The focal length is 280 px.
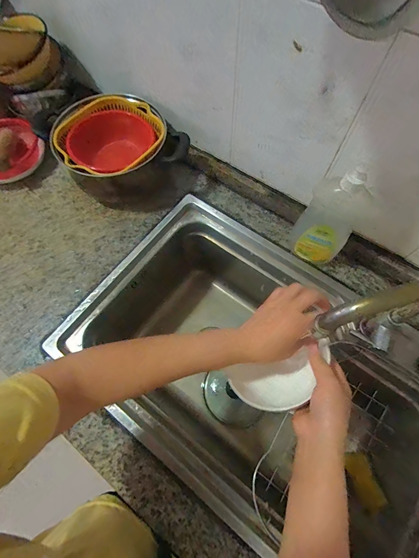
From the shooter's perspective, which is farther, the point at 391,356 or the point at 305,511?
the point at 391,356

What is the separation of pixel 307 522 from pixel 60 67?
3.043ft

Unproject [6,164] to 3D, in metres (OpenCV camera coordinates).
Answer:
(-0.496, -0.279, 0.671)

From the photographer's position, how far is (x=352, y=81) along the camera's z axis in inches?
13.86

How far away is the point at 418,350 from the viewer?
1.622 feet

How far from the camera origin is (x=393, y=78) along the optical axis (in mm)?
327

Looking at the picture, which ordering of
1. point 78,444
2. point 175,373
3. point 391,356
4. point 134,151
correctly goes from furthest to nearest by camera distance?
point 134,151 > point 391,356 > point 78,444 > point 175,373

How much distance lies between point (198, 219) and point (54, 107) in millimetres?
468

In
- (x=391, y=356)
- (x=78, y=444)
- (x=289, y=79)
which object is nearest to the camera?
(x=289, y=79)

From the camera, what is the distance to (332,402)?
301 millimetres

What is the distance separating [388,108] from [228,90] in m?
0.27

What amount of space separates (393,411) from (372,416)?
0.04 metres

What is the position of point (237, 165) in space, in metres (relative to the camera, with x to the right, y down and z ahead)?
(0.062, -0.254, 0.613)

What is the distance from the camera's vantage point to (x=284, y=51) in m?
0.38

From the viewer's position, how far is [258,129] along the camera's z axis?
516 mm

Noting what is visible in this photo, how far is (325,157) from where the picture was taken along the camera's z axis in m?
0.46

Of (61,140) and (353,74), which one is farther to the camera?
(61,140)

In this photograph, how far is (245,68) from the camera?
436mm

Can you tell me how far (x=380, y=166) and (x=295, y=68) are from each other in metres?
0.18

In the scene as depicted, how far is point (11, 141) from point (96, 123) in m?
0.24

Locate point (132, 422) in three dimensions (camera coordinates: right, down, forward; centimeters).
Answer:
(-12.9, 24.2, 46.2)

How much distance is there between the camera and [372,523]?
0.45 metres

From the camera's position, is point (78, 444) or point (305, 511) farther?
point (78, 444)
